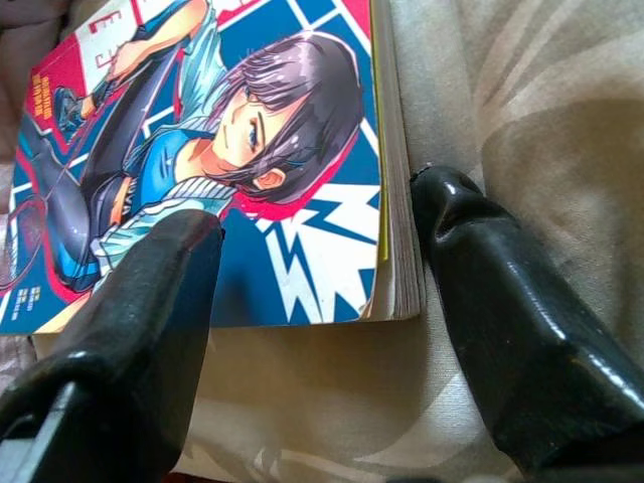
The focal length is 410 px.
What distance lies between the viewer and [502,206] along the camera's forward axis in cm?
8.9

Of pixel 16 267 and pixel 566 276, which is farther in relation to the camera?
pixel 16 267

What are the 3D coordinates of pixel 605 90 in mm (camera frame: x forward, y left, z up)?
(70, -51, 27)

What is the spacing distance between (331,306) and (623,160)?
0.202 feet

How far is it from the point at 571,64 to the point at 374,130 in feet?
0.13

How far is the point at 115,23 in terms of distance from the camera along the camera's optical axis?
188mm

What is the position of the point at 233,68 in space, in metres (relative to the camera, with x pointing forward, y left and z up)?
(0.133, 0.027, 0.057)

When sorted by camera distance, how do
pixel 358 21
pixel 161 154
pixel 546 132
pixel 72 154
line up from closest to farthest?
1. pixel 546 132
2. pixel 358 21
3. pixel 161 154
4. pixel 72 154

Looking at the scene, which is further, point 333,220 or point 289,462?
point 289,462

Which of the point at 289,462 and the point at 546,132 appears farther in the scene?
the point at 289,462

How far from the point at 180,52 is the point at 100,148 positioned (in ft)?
0.18

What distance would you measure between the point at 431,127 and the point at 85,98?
170 mm

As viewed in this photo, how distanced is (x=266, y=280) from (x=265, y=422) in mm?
53

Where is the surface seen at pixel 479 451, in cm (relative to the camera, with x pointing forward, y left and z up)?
(8.8, -3.6, -4.6)

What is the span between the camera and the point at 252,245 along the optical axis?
10.9cm

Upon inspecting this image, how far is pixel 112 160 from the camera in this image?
0.17 m

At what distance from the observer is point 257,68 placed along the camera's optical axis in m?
0.12

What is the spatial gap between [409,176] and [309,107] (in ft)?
0.11

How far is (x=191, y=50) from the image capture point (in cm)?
15.0

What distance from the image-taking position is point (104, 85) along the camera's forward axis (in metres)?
0.18

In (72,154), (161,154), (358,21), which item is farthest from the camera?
(72,154)

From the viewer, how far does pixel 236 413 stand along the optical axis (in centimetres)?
13.4

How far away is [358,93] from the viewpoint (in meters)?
0.10
